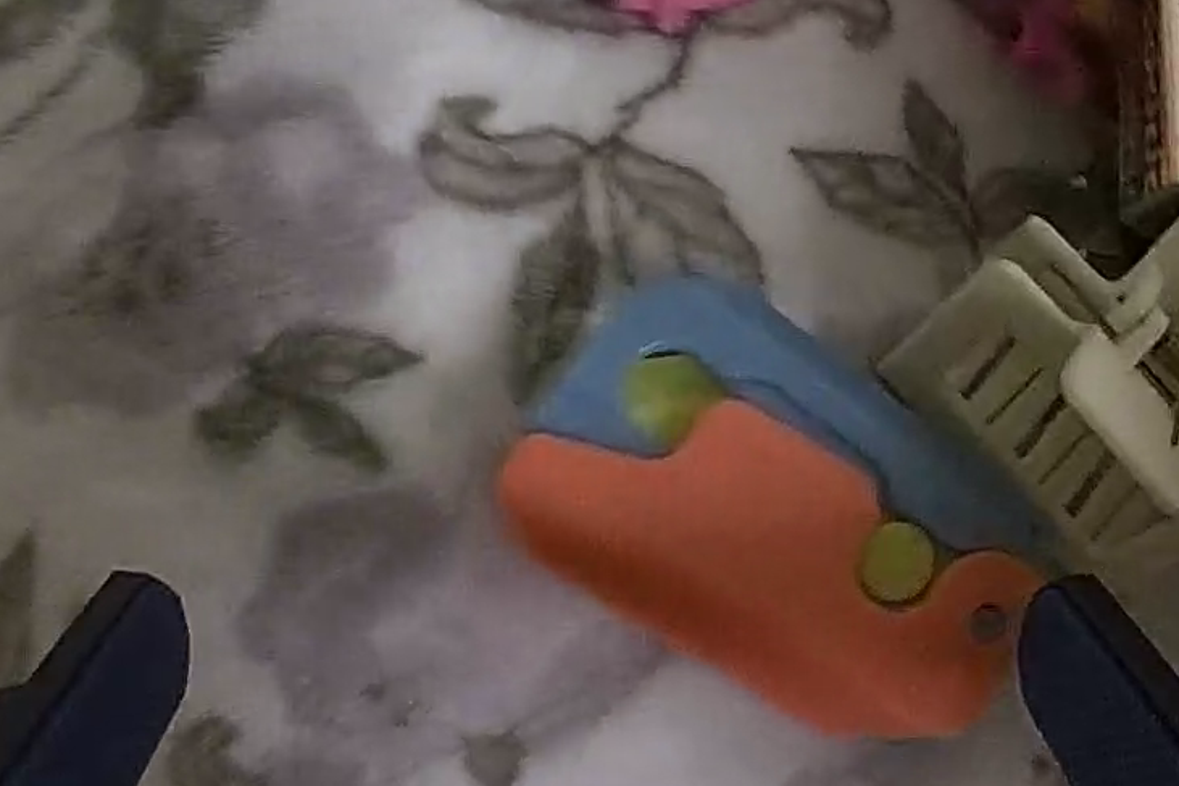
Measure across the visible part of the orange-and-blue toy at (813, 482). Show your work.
Actual size ≈ 4.4 cm
Edges: (690, 657), (883, 385)
Size in the image = √((883 - 690)² + (657 - 385)²) = 334 px
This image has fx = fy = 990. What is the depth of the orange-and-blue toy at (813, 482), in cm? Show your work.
Depth = focal length × actual size / size in the image = 990 × 4.4 / 334 = 13.0 cm
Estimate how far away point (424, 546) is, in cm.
13.8
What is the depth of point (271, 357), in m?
0.146
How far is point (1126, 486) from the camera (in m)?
0.115
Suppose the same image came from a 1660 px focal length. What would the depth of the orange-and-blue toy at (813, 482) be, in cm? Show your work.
Depth = focal length × actual size / size in the image = 1660 × 4.4 / 334 = 21.9 cm
